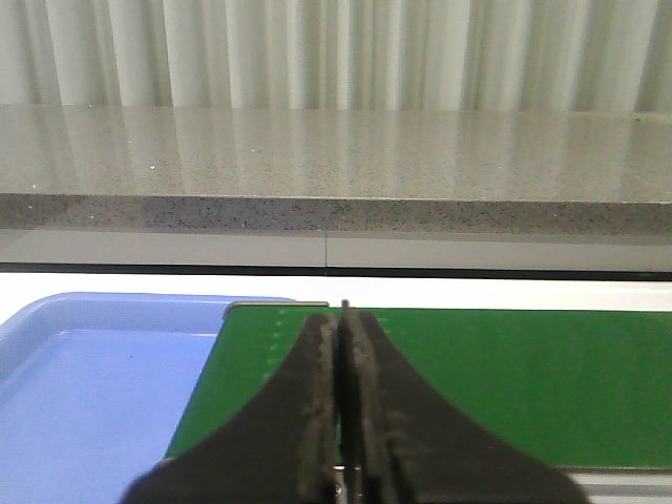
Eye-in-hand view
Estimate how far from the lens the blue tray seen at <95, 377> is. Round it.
around 41 cm
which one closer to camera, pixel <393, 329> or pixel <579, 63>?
pixel <393, 329>
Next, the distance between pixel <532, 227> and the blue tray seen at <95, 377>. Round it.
around 44 cm
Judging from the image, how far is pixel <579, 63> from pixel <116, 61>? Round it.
around 89 cm
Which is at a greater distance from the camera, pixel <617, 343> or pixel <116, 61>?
pixel <116, 61>
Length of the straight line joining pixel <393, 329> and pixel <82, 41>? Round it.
around 95 cm
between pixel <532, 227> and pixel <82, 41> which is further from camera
pixel <82, 41>
